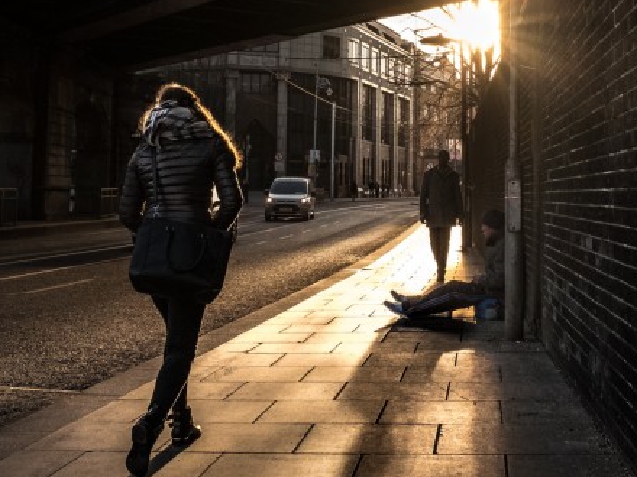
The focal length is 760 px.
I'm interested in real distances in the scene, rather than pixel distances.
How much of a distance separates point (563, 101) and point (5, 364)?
4.73 metres

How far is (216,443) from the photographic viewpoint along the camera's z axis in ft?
13.1

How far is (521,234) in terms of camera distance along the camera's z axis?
6818 millimetres

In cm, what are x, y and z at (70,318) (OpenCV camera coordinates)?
(-271, 87, 839)

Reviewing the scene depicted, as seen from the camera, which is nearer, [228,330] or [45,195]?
[228,330]

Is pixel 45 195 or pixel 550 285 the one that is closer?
pixel 550 285

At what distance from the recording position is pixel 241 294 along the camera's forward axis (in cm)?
1067

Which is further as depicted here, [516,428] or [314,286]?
[314,286]

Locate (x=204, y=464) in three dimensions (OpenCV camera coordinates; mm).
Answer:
(-540, 1079, 3670)

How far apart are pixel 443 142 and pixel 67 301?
46.2 meters

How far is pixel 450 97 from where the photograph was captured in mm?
28223

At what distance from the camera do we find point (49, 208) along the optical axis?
2582 centimetres

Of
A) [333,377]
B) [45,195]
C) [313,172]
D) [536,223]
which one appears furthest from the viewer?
[313,172]

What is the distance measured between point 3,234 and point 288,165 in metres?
43.8

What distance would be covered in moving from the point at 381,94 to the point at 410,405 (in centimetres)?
7113

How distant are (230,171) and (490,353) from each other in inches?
127

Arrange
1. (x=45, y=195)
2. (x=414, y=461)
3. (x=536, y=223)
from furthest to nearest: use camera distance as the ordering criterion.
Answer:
(x=45, y=195)
(x=536, y=223)
(x=414, y=461)

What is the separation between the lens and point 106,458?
12.4ft

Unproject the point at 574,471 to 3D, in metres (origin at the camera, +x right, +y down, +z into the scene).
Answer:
(1.15, 1.05, 3.41)

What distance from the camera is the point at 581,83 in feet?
14.5

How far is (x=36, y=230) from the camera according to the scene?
75.0 ft

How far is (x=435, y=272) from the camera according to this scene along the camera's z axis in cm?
1276

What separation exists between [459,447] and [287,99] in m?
60.3
